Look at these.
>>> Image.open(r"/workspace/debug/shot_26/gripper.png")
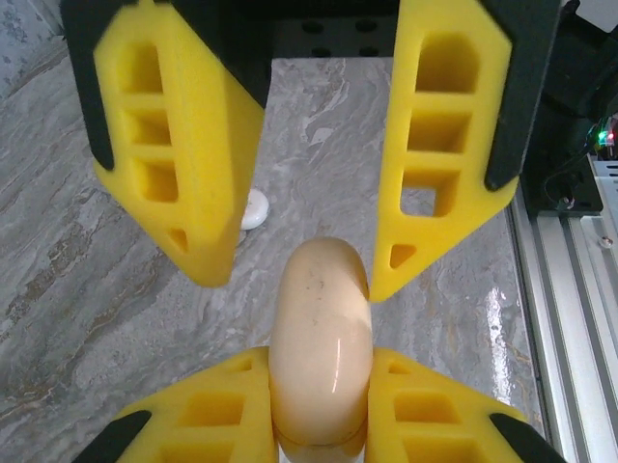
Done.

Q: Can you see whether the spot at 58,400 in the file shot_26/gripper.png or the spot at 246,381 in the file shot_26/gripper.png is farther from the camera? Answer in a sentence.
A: Comparing the spot at 246,381 in the file shot_26/gripper.png and the spot at 58,400 in the file shot_26/gripper.png, the more distant object is the spot at 58,400 in the file shot_26/gripper.png.
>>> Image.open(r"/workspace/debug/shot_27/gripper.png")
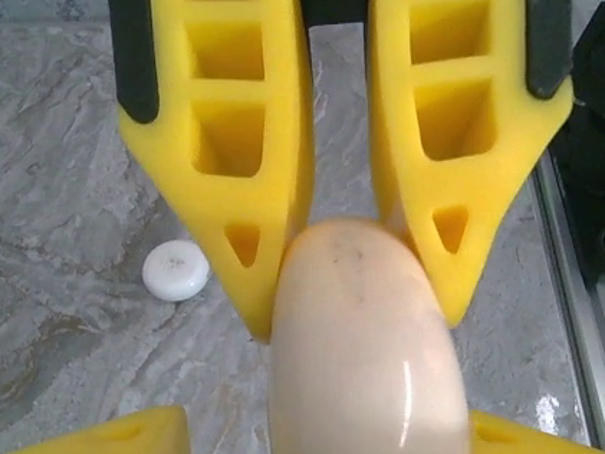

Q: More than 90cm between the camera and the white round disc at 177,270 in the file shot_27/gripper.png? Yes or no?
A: no
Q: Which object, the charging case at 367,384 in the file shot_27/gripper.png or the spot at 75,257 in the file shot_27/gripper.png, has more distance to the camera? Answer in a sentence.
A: For the charging case at 367,384 in the file shot_27/gripper.png versus the spot at 75,257 in the file shot_27/gripper.png, the deeper object is the spot at 75,257 in the file shot_27/gripper.png.
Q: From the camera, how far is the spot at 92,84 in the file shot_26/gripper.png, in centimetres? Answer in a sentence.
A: The camera is separated from the spot at 92,84 in the file shot_26/gripper.png by 8.0cm.
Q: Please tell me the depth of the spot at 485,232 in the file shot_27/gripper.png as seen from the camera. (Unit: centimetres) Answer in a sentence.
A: The z-distance from the camera to the spot at 485,232 in the file shot_27/gripper.png is 7.8cm.
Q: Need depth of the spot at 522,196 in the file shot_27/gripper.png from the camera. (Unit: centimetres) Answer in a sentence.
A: The spot at 522,196 in the file shot_27/gripper.png has a depth from the camera of 45.9cm.
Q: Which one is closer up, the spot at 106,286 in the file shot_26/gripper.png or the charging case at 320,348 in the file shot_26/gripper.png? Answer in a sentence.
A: Between the spot at 106,286 in the file shot_26/gripper.png and the charging case at 320,348 in the file shot_26/gripper.png, the one that comes first in depth is the charging case at 320,348 in the file shot_26/gripper.png.
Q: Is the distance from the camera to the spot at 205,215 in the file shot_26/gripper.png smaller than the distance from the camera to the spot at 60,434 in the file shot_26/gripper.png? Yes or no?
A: yes
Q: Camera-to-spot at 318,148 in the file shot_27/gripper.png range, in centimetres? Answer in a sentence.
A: The distance from the camera to the spot at 318,148 in the file shot_27/gripper.png is 50.8cm.
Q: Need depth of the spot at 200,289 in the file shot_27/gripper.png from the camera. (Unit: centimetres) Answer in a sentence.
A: Looking through the camera, the spot at 200,289 in the file shot_27/gripper.png is about 41.4cm away.
